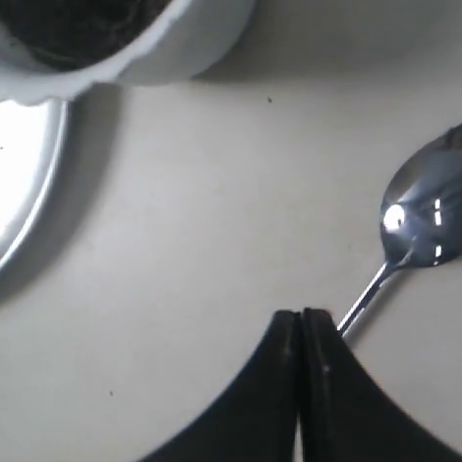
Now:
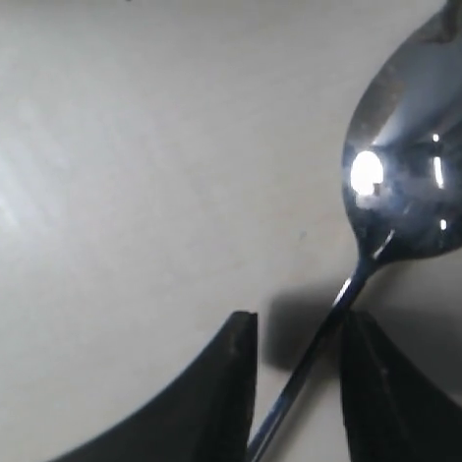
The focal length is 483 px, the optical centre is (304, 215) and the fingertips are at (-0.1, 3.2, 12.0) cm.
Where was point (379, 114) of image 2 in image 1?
[405, 185]
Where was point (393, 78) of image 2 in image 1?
[415, 166]
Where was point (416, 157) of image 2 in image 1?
[424, 210]
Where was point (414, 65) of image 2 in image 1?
[429, 160]
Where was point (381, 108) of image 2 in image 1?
[406, 182]
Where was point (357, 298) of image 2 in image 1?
[380, 288]
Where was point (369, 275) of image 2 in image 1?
[389, 275]
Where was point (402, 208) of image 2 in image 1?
[412, 236]
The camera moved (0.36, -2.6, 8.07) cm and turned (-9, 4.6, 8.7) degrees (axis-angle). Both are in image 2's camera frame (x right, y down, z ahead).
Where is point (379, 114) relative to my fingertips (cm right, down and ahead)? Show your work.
In image 1: (405, 185)
Lens distortion: small
Corrected for the turn = (405, 185) rotated by (9, -4.6, -8.7) degrees = (356, 96)
Parallax in x = 356 - 379 = -23 px
Pixels from centre = 356 - 304 = 52 px
Depth = (focal length * move right - pixels from centre * move ahead) / parallax = (483 * 0.36 - 52 * 8.07) / (-23) = (173.88 - 419.64) / (-23) = -245.76 / (-23) = 10.7 cm
Right of the camera = (x - centre x) * depth / focal length = (379 - 304) * 10.7 / 483 = 1.7 cm
Down from the camera = (y - centre y) * depth / focal length = (114 - 215) * 10.7 / 483 = -2.2 cm
Offset = (right, down, depth) - fingertips = (1.7, -2.2, 10.7) - (-0.1, 3.2, 12.0) = (1.8, -5.4, -1.3) cm
Between the fingers? no
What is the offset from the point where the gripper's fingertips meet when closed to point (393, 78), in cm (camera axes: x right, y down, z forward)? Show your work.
In image 1: (415, 166)
Lens distortion: small
Corrected for the turn = (415, 166) rotated by (9, -4.6, -8.7) degrees = (363, 75)
Parallax in x = 363 - 393 = -30 px
Pixels from centre = 363 - 304 = 59 px
Depth = (focal length * move right - pixels from centre * move ahead) / parallax = (483 * 0.36 - 59 * 8.07) / (-30) = (173.88 - 476.13) / (-30) = -302.25 / (-30) = 10.1 cm
Right of the camera = (x - centre x) * depth / focal length = (393 - 304) * 10.1 / 483 = 1.9 cm
Down from the camera = (y - centre y) * depth / focal length = (78 - 215) * 10.1 / 483 = -2.9 cm
Offset = (right, down, depth) - fingertips = (1.9, -2.9, 10.1) - (-0.1, 3.2, 12.0) = (2.0, -6.1, -1.9) cm
Between the fingers? no
